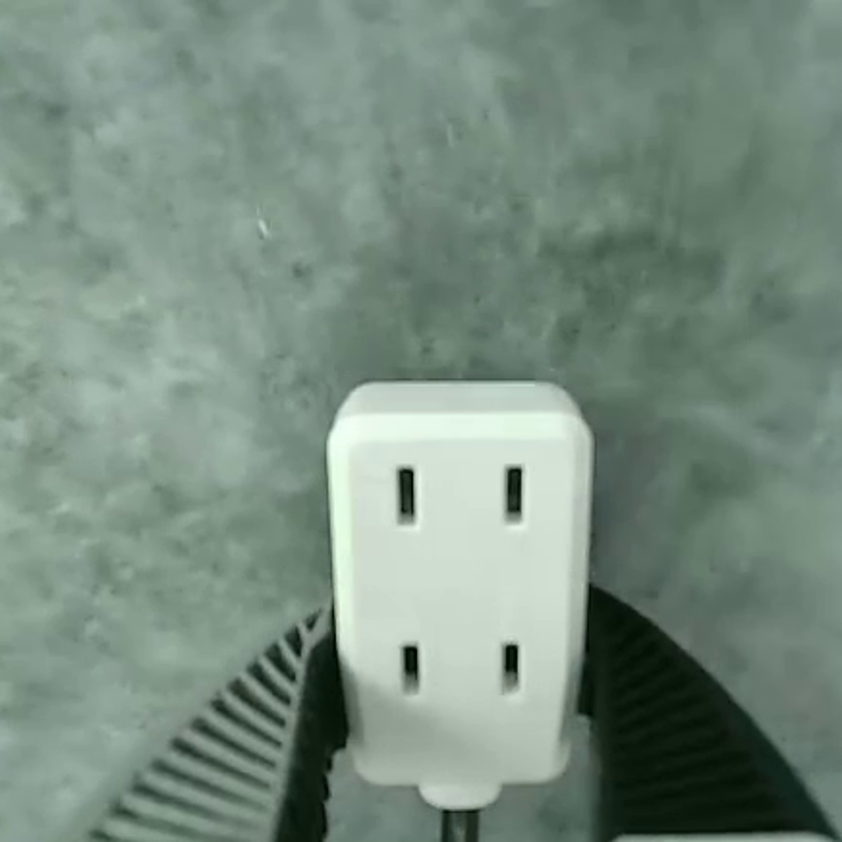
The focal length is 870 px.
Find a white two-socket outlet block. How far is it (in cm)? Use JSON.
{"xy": [458, 481], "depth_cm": 9.6}
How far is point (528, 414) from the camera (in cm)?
9.5
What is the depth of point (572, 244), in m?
0.12
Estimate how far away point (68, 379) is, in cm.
11.7
